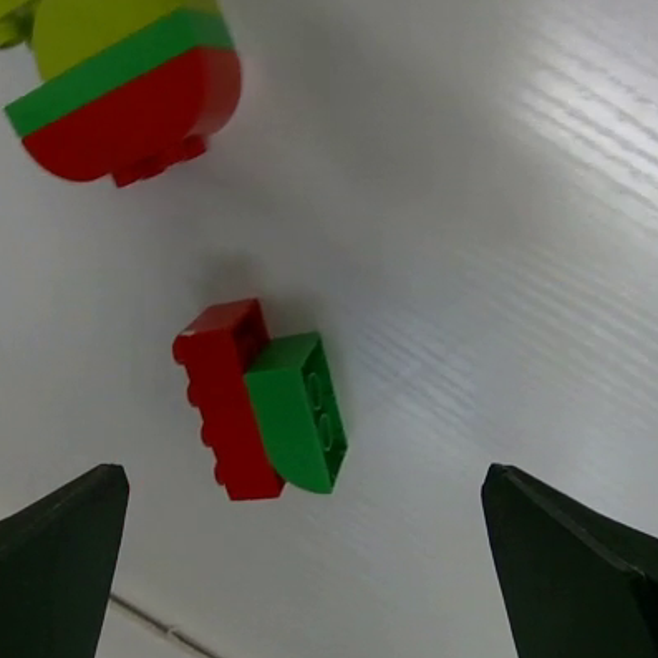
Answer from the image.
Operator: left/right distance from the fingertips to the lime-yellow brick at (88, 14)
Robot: 2.2 inches to the left
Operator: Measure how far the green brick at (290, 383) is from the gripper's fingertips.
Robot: about 2.4 inches
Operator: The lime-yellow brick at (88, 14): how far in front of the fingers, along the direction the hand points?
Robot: about 4.1 inches
